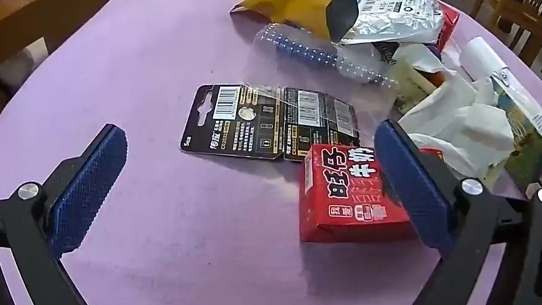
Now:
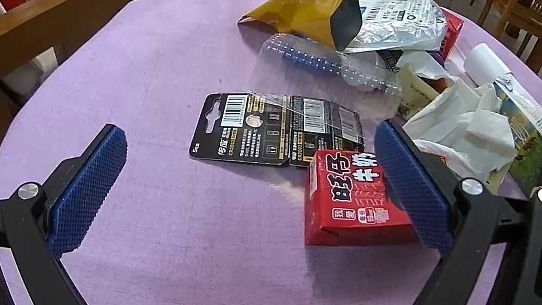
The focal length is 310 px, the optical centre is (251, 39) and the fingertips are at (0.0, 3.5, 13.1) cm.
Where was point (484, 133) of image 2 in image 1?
[481, 126]
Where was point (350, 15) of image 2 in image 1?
[346, 5]
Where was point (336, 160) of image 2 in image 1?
[332, 155]
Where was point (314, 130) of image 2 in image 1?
[308, 123]
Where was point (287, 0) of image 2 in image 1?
out of view
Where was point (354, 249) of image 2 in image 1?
[350, 246]
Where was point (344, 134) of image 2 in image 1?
[339, 127]
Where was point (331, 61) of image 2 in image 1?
[327, 53]
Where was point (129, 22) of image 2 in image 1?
[119, 11]
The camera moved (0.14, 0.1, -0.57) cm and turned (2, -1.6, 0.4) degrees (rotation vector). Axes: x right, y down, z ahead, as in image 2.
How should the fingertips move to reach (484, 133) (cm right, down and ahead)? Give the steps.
Same point in image 1: (481, 126)
Lens distortion: too large to triangulate
Depth ≈ 15.1 cm
Right of the camera ≈ 15.1 cm
Down from the camera ≈ 6.1 cm
Offset = (right, down, depth) - fingertips = (15.1, 6.1, 15.1) - (0.0, 3.5, 13.1) = (15.1, 2.6, 2.0) cm
Is that point where the fingertips would close? no
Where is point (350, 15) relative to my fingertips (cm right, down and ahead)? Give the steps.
Same point in image 1: (346, 5)
Lens distortion: small
Corrected for the turn = (346, 5) rotated by (-2, 1.6, -0.4) degrees = (355, 15)
Disparity in x = 355 - 350 = 5 px, too small to triangulate
Depth ≈ 22.6 cm
Right of the camera ≈ 7.5 cm
Down from the camera ≈ -1.8 cm
Offset = (right, down, depth) - fingertips = (7.5, -1.8, 22.6) - (0.0, 3.5, 13.1) = (7.5, -5.3, 9.5) cm
Is that point where the fingertips would close? no
